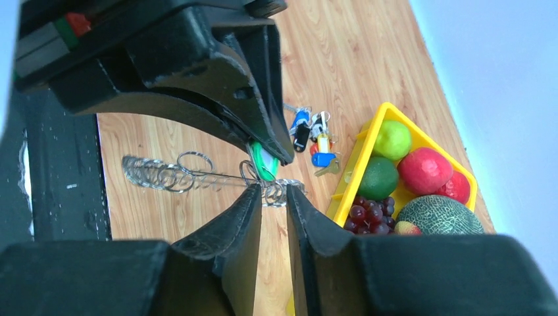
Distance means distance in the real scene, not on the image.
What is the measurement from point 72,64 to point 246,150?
86mm

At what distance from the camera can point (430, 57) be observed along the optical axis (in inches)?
27.02

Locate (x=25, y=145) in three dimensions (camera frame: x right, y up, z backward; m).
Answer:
(-0.261, 0.012, -0.291)

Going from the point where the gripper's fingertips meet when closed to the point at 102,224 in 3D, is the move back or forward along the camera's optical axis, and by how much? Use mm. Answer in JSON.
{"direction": "forward", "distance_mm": 156}

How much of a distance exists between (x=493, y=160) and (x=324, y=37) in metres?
0.459

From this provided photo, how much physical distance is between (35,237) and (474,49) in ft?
2.711

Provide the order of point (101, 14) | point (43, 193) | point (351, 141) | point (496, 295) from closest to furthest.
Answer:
1. point (496, 295)
2. point (101, 14)
3. point (43, 193)
4. point (351, 141)

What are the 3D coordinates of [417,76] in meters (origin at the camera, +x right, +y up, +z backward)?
(0.322, 0.181, -0.639)

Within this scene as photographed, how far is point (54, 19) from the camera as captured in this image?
69mm

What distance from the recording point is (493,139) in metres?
0.612

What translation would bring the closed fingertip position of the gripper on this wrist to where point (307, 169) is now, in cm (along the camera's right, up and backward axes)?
(5.5, -0.2, -29.0)

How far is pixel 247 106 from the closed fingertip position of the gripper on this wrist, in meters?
0.052

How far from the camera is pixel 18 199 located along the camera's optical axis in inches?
10.89

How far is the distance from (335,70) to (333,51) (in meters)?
0.045

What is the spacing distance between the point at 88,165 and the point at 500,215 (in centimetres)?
77.3

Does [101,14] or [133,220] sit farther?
[133,220]

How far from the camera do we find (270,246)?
0.380 meters

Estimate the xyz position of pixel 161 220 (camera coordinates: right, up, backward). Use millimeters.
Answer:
(-135, -76, -331)

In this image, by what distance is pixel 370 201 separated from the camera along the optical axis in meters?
0.388

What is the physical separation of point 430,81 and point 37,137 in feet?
2.395

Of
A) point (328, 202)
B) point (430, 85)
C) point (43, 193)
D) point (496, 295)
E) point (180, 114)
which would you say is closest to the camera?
point (496, 295)

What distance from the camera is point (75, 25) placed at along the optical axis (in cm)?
6.8

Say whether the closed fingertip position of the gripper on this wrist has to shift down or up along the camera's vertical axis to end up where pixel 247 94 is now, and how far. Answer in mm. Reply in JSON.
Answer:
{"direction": "up", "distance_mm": 42}

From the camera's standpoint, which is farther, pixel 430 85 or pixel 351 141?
pixel 430 85

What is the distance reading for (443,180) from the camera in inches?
17.04

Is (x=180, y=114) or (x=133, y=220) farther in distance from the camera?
(x=133, y=220)

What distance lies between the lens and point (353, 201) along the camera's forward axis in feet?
1.250
